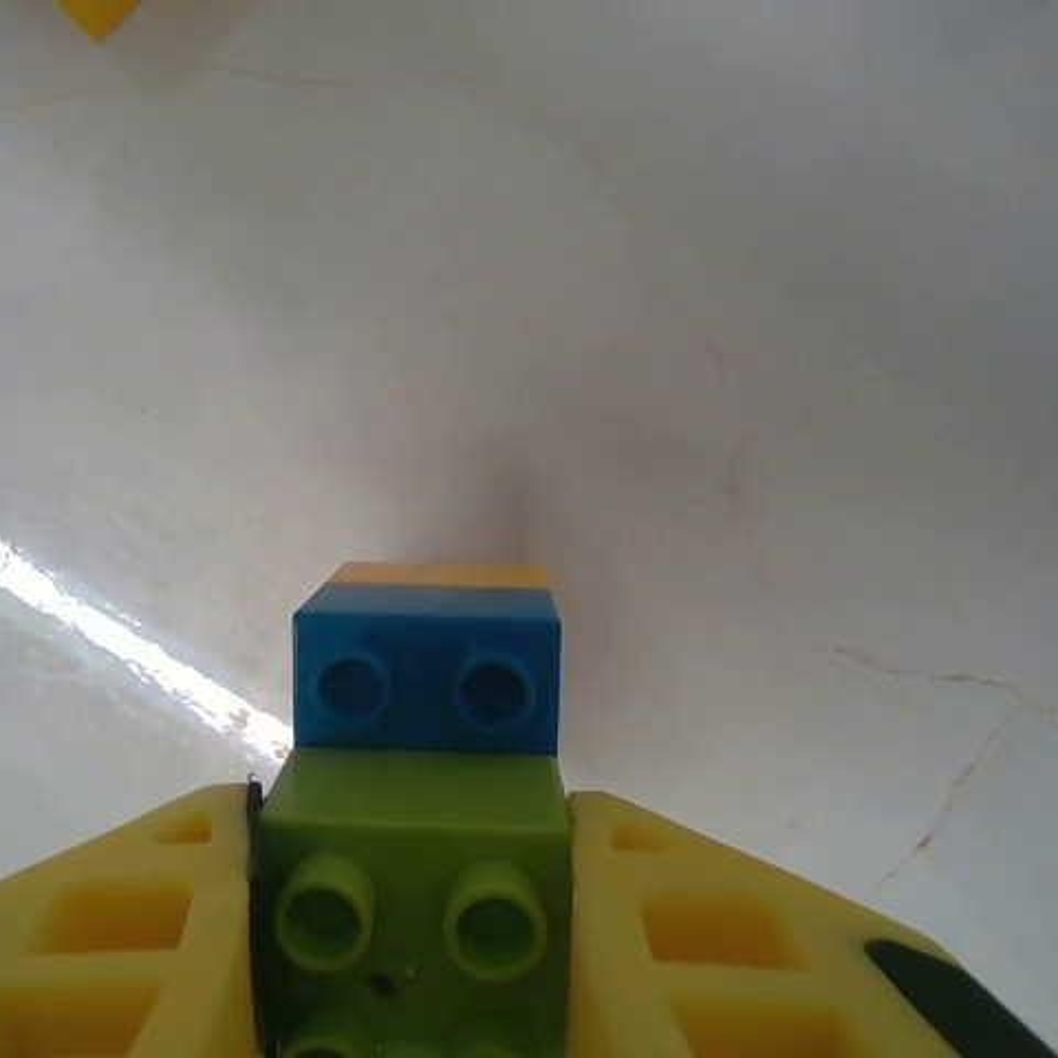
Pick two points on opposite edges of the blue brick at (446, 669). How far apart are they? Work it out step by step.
Real span ~ 3.0 cm
Opposite edges: (297, 666), (561, 672)
Span in pixels = sqrt((561 - 297)**2 + (672 - 666)**2) = 264 px
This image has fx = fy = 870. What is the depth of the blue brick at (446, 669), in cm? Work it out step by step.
Depth = focal length * real span / span in pixels = 870 * 3.0 / 264 = 9.9 cm
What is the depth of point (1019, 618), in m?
0.165
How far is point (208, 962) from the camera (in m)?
0.061
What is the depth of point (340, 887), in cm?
7.8
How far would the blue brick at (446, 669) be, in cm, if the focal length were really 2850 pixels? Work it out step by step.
Depth = focal length * real span / span in pixels = 2850 * 3.0 / 264 = 32.4 cm
